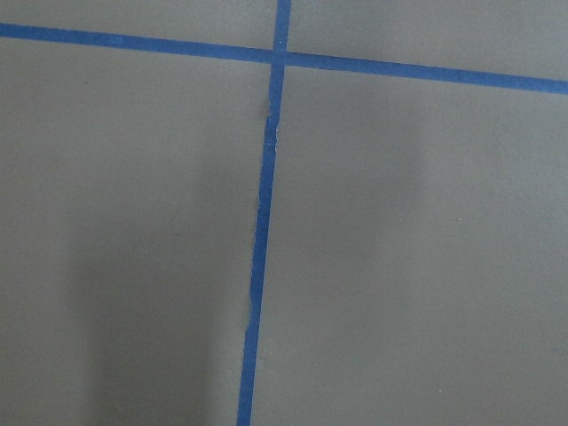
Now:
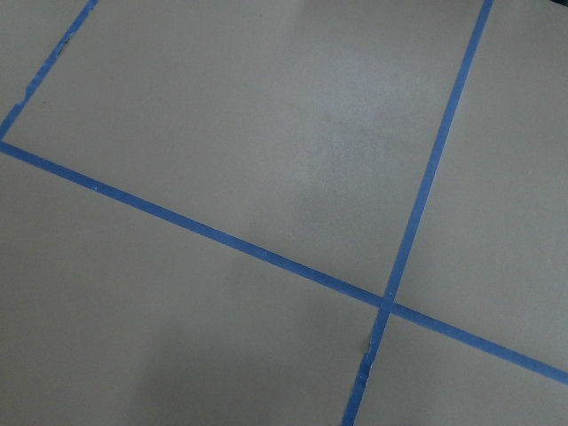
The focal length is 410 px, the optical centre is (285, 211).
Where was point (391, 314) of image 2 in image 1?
[287, 66]
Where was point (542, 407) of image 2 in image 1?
[474, 119]
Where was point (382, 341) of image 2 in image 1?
[283, 99]
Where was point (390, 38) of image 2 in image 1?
out of view
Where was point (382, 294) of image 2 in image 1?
[270, 46]
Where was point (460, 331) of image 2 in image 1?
[369, 62]
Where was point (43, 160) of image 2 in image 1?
out of view
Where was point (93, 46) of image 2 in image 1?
out of view
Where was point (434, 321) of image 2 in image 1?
[338, 60]
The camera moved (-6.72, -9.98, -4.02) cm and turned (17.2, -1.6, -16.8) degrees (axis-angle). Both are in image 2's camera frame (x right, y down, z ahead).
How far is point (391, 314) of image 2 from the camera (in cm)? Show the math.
Match in image 1: (287, 66)
Lens distortion: small
With the camera's turn undone = (287, 66) rotated by (-17.2, 1.6, 16.8) degrees = (320, 201)
Disparity in y = 201 - 314 = -113 px
Pixels from centre = 201 - 211 = -10 px
Depth = (focal length * move down - pixels from centre * move ahead) / disparity = (410 * (-9.98) - (-10) * (-4.02)) / (-113) = (-4091.8 - 40.2) / (-113) = -4132 / (-113) = 36.6 cm
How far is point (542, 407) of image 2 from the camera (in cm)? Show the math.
Match in image 1: (474, 119)
Lens distortion: small
With the camera's turn undone = (474, 119) rotated by (-17.2, 1.6, 16.8) degrees = (488, 302)
Disparity in y = 302 - 407 = -105 px
Pixels from centre = 302 - 211 = 91 px
Depth = (focal length * move down - pixels from centre * move ahead) / disparity = (410 * (-9.98) - 91 * (-4.02)) / (-105) = (-4091.8 - (-365.82)) / (-105) = -3725.98 / (-105) = 35.5 cm
